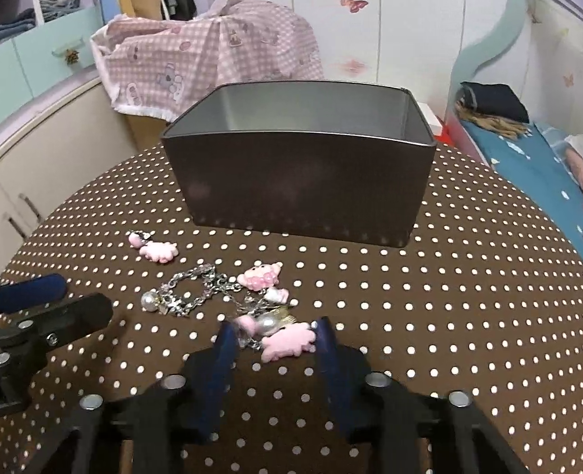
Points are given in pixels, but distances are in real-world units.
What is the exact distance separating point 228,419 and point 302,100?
0.210m

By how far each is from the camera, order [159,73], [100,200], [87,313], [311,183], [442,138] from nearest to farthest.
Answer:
[87,313], [311,183], [100,200], [159,73], [442,138]

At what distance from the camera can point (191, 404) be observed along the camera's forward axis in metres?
0.064

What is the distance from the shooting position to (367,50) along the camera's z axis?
1086mm

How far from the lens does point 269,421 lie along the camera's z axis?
99mm

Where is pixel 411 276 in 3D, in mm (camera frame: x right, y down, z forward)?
(67, 21, 145)

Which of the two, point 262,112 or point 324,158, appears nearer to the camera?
point 324,158

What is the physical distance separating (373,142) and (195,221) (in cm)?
12.5

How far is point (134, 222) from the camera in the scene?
192 mm

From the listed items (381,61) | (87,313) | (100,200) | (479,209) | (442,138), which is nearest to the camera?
(87,313)

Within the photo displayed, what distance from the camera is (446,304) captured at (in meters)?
0.131

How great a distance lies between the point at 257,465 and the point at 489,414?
0.110m

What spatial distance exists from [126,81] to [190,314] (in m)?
0.864

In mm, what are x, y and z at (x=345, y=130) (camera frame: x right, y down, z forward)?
(44, -85, 209)

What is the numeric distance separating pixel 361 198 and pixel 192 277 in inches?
4.08

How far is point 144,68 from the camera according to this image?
0.615 metres

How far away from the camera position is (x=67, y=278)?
0.157 m

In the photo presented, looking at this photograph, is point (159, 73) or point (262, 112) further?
point (159, 73)

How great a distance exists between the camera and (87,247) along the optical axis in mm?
178

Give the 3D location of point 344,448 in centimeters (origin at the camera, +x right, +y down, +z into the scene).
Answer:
(2.4, 8.5, 8.8)

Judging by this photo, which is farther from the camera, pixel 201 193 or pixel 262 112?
pixel 262 112

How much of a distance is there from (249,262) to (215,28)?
0.657 m

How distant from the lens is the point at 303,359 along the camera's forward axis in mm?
118
